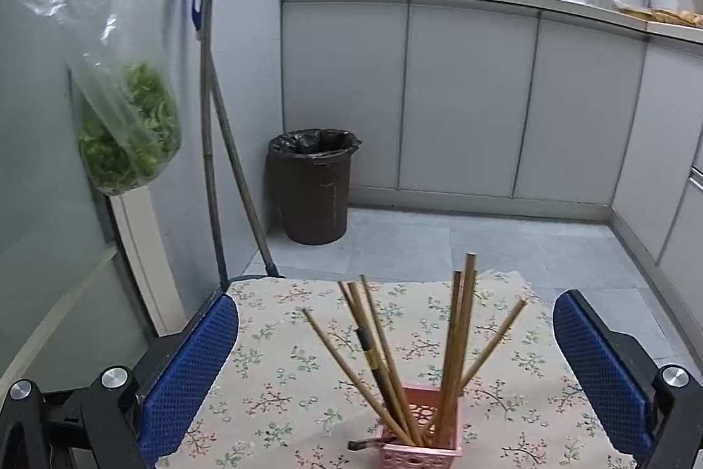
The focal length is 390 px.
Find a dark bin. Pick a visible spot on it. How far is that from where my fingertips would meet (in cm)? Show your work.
Where the fingertips would meet: at (397, 289), depth: about 13.1 cm
Dark bin: at (308, 164), depth: about 105.7 cm
Forward = object depth - fingertip depth = 105.7 - 13.1 = 92.6 cm
Right of the fingertips: about -24.7 cm
Down from the fingertips: about -9.9 cm
Total distance = sqrt(forward^2 + right^2 + down^2) = sqrt(92.6^2 + (-24.7)^2 + (-9.9)^2) = 96.3 cm
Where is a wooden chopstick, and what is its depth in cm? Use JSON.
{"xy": [353, 378], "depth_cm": 30.0}
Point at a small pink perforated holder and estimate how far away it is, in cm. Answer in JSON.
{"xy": [403, 464], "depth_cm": 30.6}
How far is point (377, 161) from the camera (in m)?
1.327
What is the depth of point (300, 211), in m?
1.138
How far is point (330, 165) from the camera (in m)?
1.081
